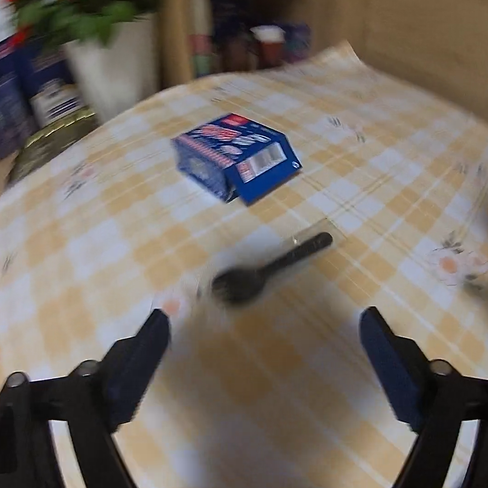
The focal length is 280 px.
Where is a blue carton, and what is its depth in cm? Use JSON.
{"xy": [235, 161], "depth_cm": 23.1}
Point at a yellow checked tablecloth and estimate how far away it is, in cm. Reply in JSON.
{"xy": [311, 388], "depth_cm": 14.7}
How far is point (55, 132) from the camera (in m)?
0.457
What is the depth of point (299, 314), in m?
0.180
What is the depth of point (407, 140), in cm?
33.7
